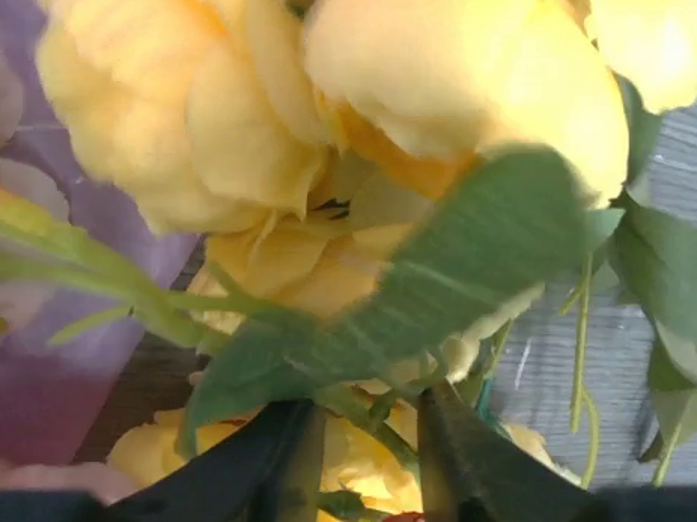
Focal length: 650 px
Would you say the point at <173, 103> or the point at <392, 486> is farther from the camera?
a: the point at <392, 486>
b: the point at <173, 103>
Answer:
a
Would you say the point at <325, 384> or the point at <202, 503> is farther from the camera?
a: the point at <202, 503>
b: the point at <325, 384>
Answer:
b
How far back from the lens is the point at <491, 241>?
a: 0.051 m
b: 0.025 m
c: 0.214 m
d: 0.105 m
Answer:
d
the camera and the point at <608, 39> more than 0.3 m apart?
a: Yes
b: No
Answer:
b
I'd like the distance from the camera to the point at <145, 202>.
a: 0.065 m
b: 0.037 m
c: 0.112 m
d: 0.021 m
Answer:
c
How far would I have to move to get from the point at <392, 486> to the point at <202, 503> in a straight line?
a: 0.070 m
b: 0.103 m
Answer:
a
Q: distance between the point at <325, 384> and the point at <173, 103>?
a: 0.084 m
b: 0.055 m
c: 0.128 m
Answer:
b
